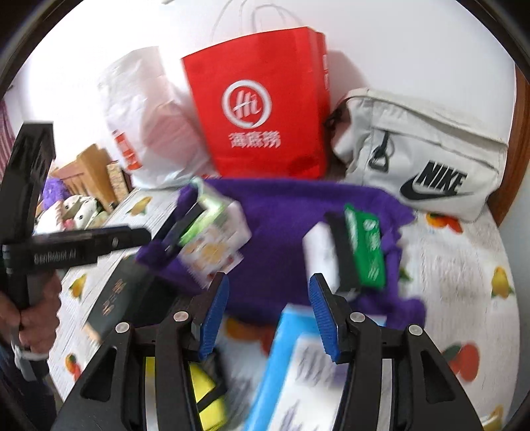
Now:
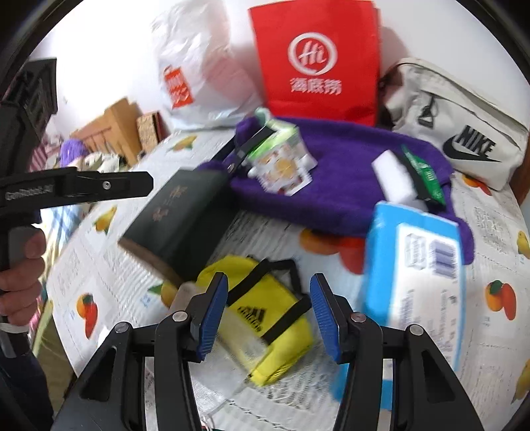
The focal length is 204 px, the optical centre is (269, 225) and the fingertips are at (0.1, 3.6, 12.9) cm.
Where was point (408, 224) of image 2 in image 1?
[309, 336]
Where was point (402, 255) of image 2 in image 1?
[293, 371]
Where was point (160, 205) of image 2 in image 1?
[107, 299]
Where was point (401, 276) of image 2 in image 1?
[286, 392]
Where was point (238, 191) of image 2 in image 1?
[168, 282]
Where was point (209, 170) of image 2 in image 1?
[142, 264]
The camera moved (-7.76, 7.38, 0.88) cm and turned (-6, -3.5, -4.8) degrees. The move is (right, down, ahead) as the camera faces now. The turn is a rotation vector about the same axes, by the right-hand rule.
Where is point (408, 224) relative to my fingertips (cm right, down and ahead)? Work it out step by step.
In image 1: (309, 336)
Lens distortion: too large to triangulate
Estimated depth ≈ 13.6 cm
Right of the camera ≈ 11.1 cm
Down from the camera ≈ -0.1 cm
From the fingertips = (right, down, depth) − fingertips = (11.1, -0.1, 13.6) − (0.1, 3.6, 12.9) = (11.0, -3.7, 0.7) cm
Between the fingers? no
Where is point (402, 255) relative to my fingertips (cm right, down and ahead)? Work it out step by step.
In image 1: (293, 371)
Lens distortion: too large to triangulate
Estimated depth ≈ 12.2 cm
Right of the camera ≈ 9.5 cm
Down from the camera ≈ 2.1 cm
From the fingertips = (right, down, depth) − fingertips = (9.5, 2.1, 12.2) − (0.1, 3.6, 12.9) = (9.4, -1.5, -0.7) cm
Between the fingers? no
